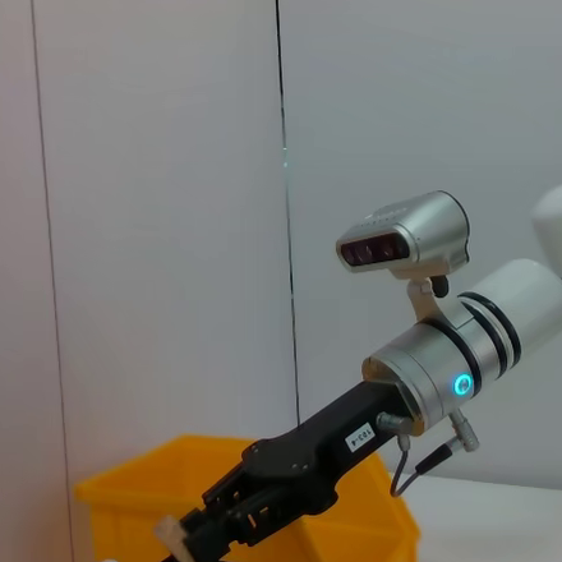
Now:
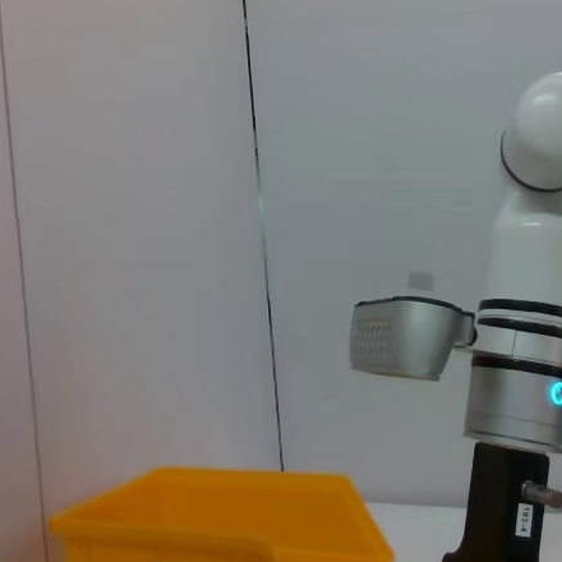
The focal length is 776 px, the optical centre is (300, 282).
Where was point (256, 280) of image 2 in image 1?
[278, 246]
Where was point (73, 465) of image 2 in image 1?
[97, 430]
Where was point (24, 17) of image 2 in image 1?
out of view
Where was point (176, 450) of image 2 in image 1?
[198, 416]
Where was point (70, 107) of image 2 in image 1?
[100, 64]
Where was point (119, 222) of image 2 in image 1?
[146, 185]
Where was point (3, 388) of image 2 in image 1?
[30, 352]
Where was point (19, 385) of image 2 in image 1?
[46, 349]
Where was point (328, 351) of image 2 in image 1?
[350, 320]
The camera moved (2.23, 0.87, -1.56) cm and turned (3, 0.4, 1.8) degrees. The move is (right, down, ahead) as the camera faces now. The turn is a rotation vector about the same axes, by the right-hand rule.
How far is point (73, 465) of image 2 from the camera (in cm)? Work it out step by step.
Same point in image 1: (97, 430)
Lens distortion: small
Without the rotation = (97, 430) rotated by (-3, -0.4, -1.8) degrees = (94, 479)
Shift in x = 94 − 73 = 21 px
Pixels from centre = 94 − 300 = -206 px
Depth = (focal length × move right − pixels from centre × move ahead) ÷ shift = (776 × 2.23 − (-206) × (-1.56)) ÷ 21 = (1730.48 − 321.36) ÷ 21 = 1409.12 ÷ 21 = 67.1 cm
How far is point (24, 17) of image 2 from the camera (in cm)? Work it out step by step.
Same point in image 1: out of view, so can't triangulate
Estimated depth ≈ 65.4 cm
